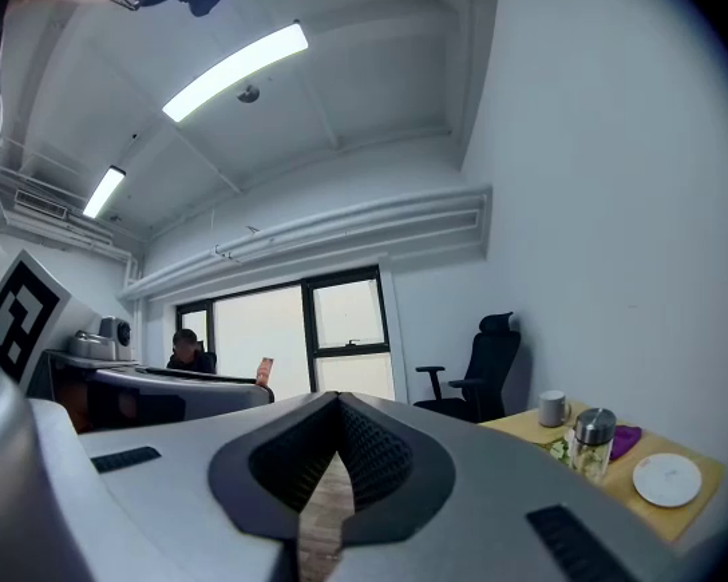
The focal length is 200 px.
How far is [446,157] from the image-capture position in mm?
1940

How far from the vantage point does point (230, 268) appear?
223.2 cm

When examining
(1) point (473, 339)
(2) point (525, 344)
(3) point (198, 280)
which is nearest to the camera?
(2) point (525, 344)

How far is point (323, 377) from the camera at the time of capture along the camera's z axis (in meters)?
2.201

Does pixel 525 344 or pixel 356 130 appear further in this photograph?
pixel 356 130

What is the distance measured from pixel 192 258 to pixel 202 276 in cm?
65.7

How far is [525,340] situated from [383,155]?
7.360 feet

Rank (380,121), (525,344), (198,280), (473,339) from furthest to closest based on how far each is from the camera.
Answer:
1. (198,280)
2. (380,121)
3. (473,339)
4. (525,344)

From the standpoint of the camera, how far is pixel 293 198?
2.122 m

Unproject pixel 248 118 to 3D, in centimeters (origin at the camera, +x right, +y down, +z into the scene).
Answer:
(-115.6, -184.1, 153.4)

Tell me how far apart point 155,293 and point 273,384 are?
2.727 meters

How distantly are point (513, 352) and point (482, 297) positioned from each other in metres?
0.691

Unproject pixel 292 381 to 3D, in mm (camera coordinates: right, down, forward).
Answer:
(-851, 1107, 2206)

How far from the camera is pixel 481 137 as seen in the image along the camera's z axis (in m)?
1.281

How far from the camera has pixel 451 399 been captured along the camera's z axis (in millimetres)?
1528

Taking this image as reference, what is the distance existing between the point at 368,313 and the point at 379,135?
6.909 ft

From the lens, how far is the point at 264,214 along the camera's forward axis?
214.9 cm

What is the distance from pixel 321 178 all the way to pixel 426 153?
1207 millimetres

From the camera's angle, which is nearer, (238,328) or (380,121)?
(380,121)

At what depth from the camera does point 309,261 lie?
2.148 metres

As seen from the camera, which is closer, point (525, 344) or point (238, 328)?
point (525, 344)

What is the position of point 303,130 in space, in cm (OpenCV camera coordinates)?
(-64.2, -183.2, 187.9)

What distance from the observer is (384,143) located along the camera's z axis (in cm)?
208.7
